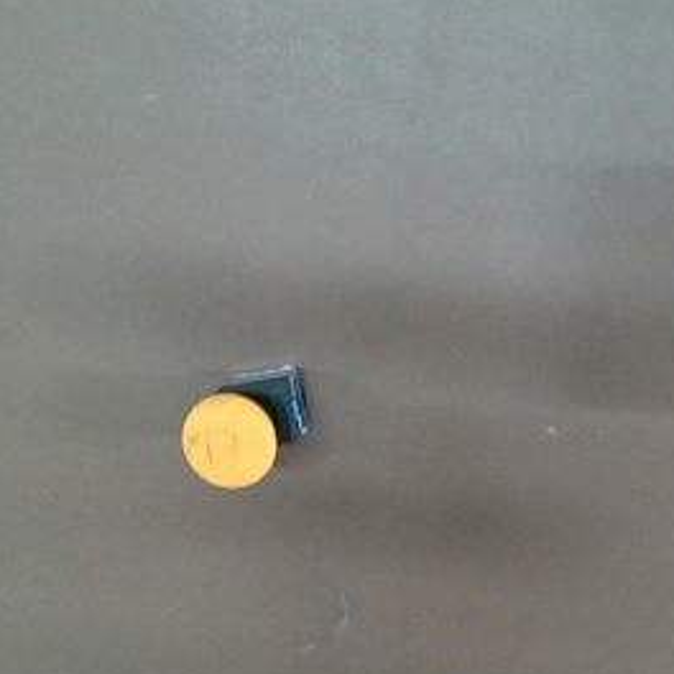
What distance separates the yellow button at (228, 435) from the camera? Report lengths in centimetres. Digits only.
39.8

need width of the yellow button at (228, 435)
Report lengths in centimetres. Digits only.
3.9

